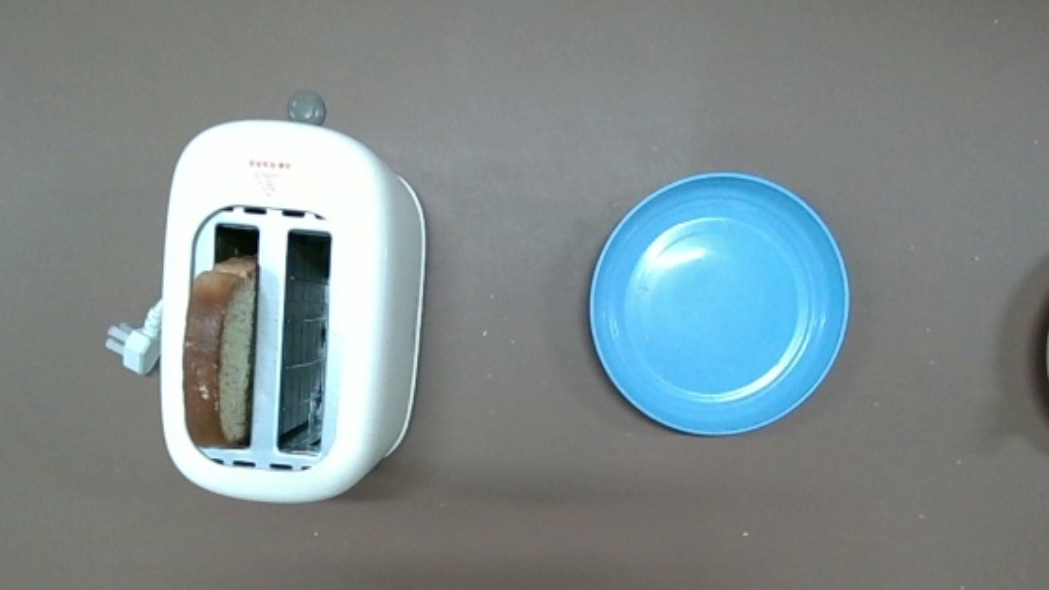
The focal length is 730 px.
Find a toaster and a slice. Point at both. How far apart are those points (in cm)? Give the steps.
Toaster: at (299, 198), depth ≈ 40.2 cm
Slice: at (219, 331), depth ≈ 37.1 cm
Offset across the image ≈ 8.3 cm
Depth offset = 40.2 - 37.1 = 3.1 cm
Distance = sqrt(offset across the image^2 + depth offset^2) = sqrt(8.3^2 + 3.1^2) = 8.9 cm
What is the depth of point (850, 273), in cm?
57.3
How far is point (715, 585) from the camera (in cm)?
60.4
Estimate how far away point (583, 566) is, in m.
0.601
